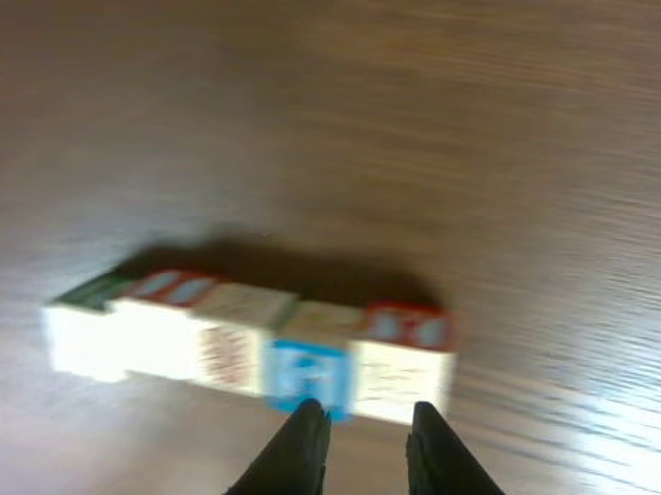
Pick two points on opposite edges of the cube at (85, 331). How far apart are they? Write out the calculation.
Physical size ≈ 3.8 cm
Edges: (81, 374), (90, 281)
Apparent size = sqrt((90 - 81)^2 + (374 - 281)^2) = 93 px
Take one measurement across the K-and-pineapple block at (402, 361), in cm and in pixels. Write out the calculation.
Physical size ≈ 4.1 cm
Edges: (394, 421), (410, 305)
Apparent size = sqrt((410 - 394)^2 + (421 - 305)^2) = 117 px
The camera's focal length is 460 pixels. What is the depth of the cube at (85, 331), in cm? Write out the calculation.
Distance = focal length * physical size / apparent size = 460 * 3.8 / 93 = 18.8 cm
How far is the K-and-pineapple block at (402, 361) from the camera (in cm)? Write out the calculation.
Distance = focal length * physical size / apparent size = 460 * 4.1 / 117 = 16.1 cm
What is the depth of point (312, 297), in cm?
18.2
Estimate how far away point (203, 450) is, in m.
0.227
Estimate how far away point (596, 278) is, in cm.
15.6
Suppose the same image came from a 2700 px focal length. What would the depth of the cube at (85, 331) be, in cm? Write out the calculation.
Distance = focal length * physical size / apparent size = 2700 * 3.8 / 93 = 110.3 cm
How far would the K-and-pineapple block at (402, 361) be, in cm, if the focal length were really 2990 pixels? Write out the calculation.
Distance = focal length * physical size / apparent size = 2990 * 4.1 / 117 = 104.8 cm
